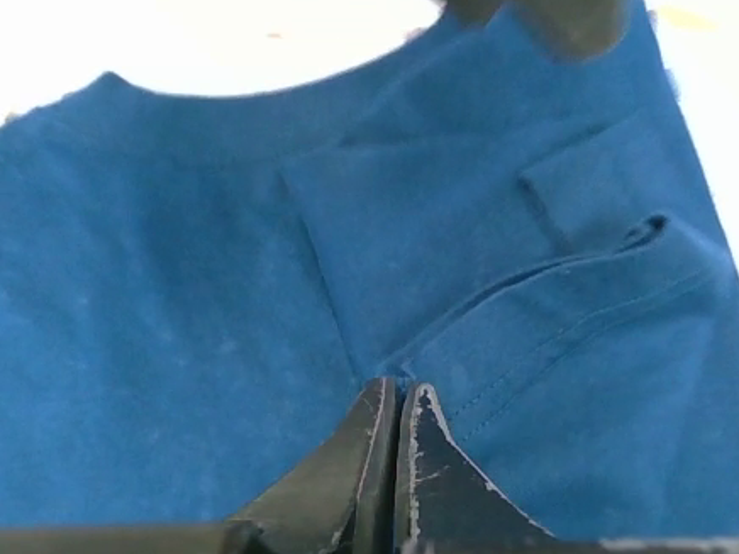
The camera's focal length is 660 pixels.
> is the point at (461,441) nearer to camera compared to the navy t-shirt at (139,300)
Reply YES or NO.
YES
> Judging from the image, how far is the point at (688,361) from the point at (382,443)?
108 millimetres
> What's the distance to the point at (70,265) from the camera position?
214 millimetres
